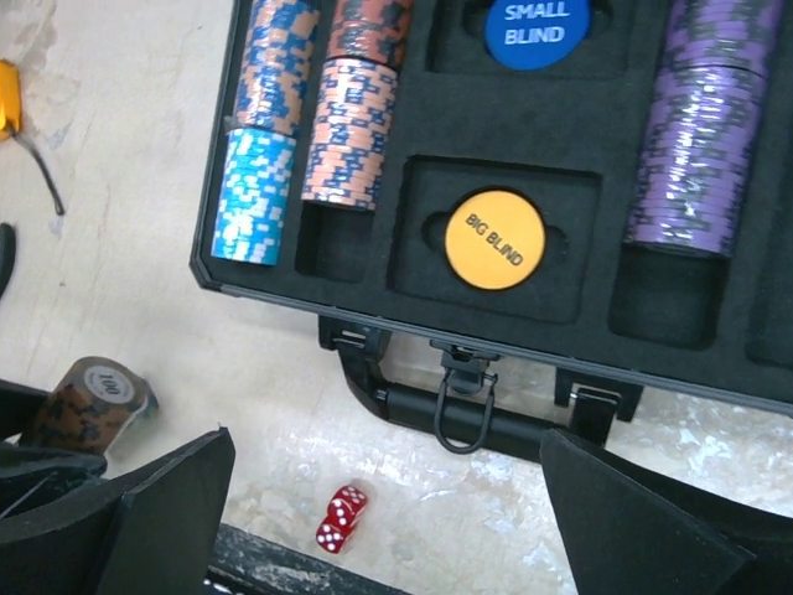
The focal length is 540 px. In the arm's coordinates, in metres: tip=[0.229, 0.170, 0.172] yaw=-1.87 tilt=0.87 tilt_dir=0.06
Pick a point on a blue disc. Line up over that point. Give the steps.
Blue disc: at (533, 30)
Going straight down, the gripper lands at: (490, 390)
Offset right in the image ≈ 0.028 m
Offset up in the image ≈ 0.174 m
Image right, in the arm's axes = (cos(yaw), sin(yaw)) = (cos(-1.87), sin(-1.87)) = (-0.295, -0.956)
Image up, in the arm's axes = (-sin(yaw), cos(yaw)) = (0.956, -0.295)
Move = offset right × image right + offset up × image up = 0.028 × (-0.295, -0.956) + 0.174 × (0.956, -0.295) = (0.158, -0.078) m
New position = tip + move = (0.229, 0.170) + (0.158, -0.078) = (0.387, 0.092) m
Distance to move = √(0.158² + (-0.078)²) = 0.176 m
Already lined up (within 0.02 m)? 0.176 ≥ 0.02, so no
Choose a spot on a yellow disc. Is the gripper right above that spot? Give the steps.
Yellow disc: at (496, 229)
Going straight down, the gripper lands at: (490, 390)
Offset right in the image ≈ 0.007 m
Offset up in the image ≈ 0.080 m
Image right, in the arm's axes = (cos(yaw), sin(yaw)) = (cos(-1.87), sin(-1.87)) = (-0.295, -0.956)
Image up, in the arm's axes = (-sin(yaw), cos(yaw)) = (0.956, -0.295)
Move = offset right × image right + offset up × image up = 0.007 × (-0.295, -0.956) + 0.080 × (0.956, -0.295) = (0.074, -0.030) m
New position = tip + move = (0.229, 0.170) + (0.074, -0.030) = (0.303, 0.140) m
Distance to move = √(0.074² + (-0.030)²) = 0.080 m
Lined up (within 0.02 m)? 0.080 ≥ 0.02, so no
